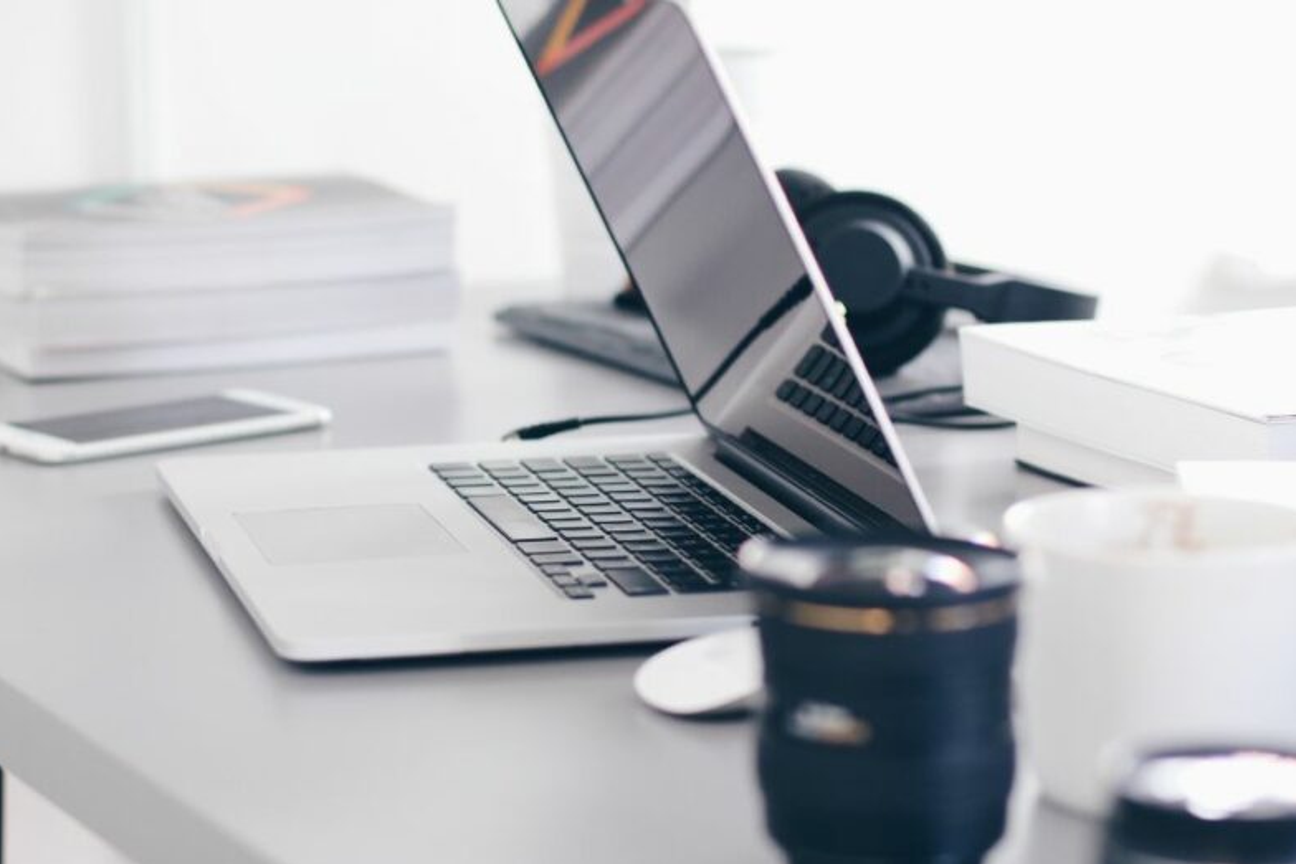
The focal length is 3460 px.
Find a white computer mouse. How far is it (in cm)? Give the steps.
Position in the image: (705, 676)
Edges: (637, 689), (762, 664)
Size in the image = √((762 - 637)² + (689 - 664)²) = 127 px
Physical size ≈ 4.2 cm
Depth = focal length · physical size / size in the image = 3460 · 4.2 / 127 = 114.4 cm
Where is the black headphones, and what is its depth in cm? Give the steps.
Position in the image: (906, 275)
Edges: (779, 180), (1093, 316)
Size in the image = √((1093 - 779)² + (316 - 180)²) = 342 px
Physical size ≈ 16.1 cm
Depth = focal length · physical size / size in the image = 3460 · 16.1 / 342 = 162.9 cm
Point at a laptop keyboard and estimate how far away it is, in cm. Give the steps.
Position in the image: (610, 522)
Edges: (432, 468), (772, 536)
Size in the image = √((772 - 432)² + (536 - 468)²) = 347 px
Physical size ≈ 13.4 cm
Depth = focal length · physical size / size in the image = 3460 · 13.4 / 347 = 133.6 cm
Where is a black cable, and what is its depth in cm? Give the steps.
Position in the image: (587, 422)
Edges: (501, 438), (693, 408)
Size in the image = √((693 - 501)² + (438 - 408)²) = 194 px
Physical size ≈ 8.8 cm
Depth = focal length · physical size / size in the image = 3460 · 8.8 / 194 = 156.9 cm
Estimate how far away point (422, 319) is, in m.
1.844
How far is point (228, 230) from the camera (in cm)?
179.4
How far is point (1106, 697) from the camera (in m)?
1.014
